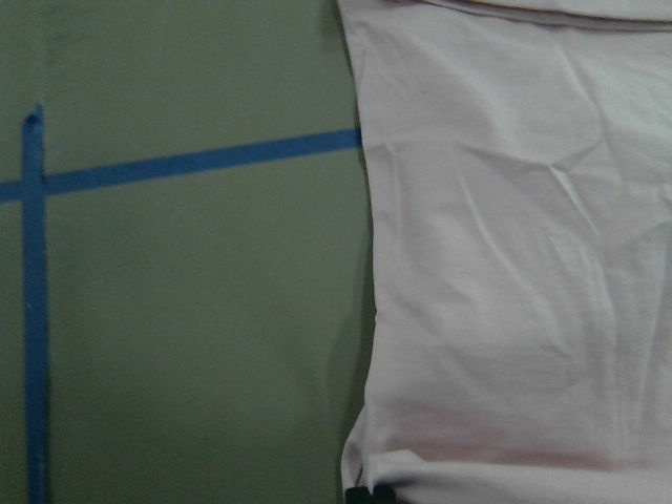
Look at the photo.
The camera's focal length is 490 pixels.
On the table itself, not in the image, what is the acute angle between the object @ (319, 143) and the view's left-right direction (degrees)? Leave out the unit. 12
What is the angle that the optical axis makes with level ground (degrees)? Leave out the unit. 75
